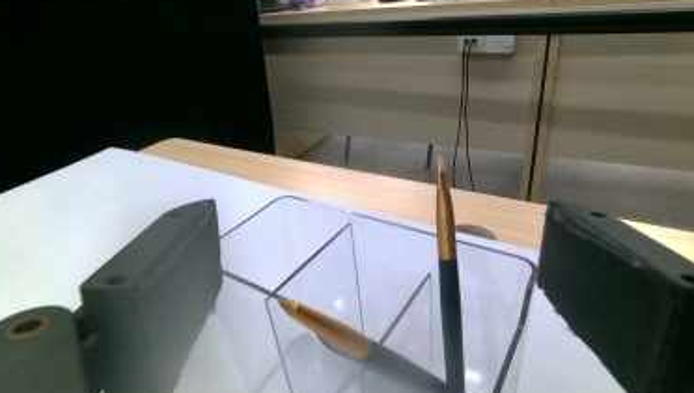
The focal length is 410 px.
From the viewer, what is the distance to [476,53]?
4.283ft

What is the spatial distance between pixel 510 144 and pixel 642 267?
57.02 inches

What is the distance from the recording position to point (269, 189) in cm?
44.4

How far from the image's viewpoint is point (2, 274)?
0.35m

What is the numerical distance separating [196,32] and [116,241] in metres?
1.22

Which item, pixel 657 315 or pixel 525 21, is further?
pixel 525 21

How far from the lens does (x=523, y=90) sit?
1293 mm

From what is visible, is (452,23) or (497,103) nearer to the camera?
(452,23)

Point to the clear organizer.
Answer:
(323, 252)

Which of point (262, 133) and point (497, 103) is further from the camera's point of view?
point (262, 133)

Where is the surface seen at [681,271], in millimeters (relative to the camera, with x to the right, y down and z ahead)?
(53, 12, 64)

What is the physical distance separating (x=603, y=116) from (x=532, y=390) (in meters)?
1.27

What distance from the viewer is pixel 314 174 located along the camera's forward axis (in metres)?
0.51

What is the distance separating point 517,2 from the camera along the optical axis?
1153 millimetres

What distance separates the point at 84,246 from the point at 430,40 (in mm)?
1258

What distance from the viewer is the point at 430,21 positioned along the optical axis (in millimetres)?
983

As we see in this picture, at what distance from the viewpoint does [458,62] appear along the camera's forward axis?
135.0cm

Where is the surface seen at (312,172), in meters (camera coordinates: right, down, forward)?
(-0.043, -0.030, 0.510)
